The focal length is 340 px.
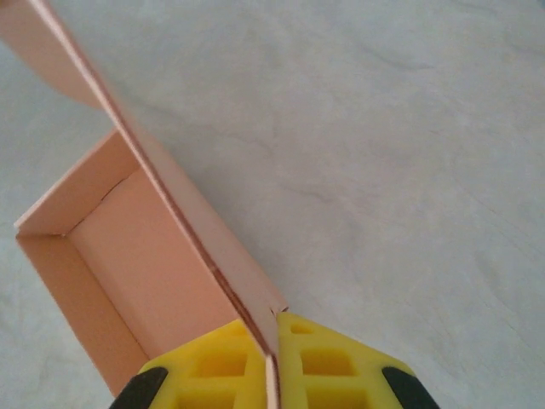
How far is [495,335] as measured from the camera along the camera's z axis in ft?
0.790

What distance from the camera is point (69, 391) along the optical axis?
0.233 m

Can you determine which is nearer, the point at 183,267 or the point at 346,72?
the point at 183,267

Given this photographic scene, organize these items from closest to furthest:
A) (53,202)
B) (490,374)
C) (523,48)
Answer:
(53,202) < (490,374) < (523,48)

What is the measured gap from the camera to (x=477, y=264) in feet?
0.817

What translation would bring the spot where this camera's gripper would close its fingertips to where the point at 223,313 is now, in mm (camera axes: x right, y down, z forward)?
(-33, 41, 143)

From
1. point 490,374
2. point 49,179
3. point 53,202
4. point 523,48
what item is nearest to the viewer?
point 53,202

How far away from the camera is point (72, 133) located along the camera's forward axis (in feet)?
0.870

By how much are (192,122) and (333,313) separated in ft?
0.597

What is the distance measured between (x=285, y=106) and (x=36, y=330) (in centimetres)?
25.1

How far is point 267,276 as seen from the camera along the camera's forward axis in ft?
0.810

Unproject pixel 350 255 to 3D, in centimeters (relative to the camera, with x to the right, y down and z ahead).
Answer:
(6.1, 3.7, 25.0)

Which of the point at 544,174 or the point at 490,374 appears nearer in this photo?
the point at 490,374

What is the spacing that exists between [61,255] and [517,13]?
1.355 feet

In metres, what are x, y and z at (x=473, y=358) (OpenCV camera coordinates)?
(0.147, 0.110, 0.238)

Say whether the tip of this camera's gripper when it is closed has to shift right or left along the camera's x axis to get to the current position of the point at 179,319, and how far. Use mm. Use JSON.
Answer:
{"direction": "left", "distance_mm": 65}

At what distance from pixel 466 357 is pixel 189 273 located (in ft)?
0.682

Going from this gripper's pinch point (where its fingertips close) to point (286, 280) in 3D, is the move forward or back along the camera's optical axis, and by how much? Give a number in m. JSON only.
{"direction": "forward", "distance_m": 0.154}

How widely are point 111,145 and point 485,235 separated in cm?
27.6

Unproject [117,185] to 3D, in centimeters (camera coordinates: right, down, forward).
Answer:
(-11.2, -1.5, 24.9)

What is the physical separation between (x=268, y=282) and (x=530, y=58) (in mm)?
285

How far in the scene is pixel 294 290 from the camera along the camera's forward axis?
0.245m

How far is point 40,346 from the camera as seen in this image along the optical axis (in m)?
0.238

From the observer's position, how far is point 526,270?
0.249 m

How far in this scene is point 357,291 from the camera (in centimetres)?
24.6

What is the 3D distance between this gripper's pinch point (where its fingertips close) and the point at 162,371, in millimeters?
37

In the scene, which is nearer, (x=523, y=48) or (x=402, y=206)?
(x=402, y=206)
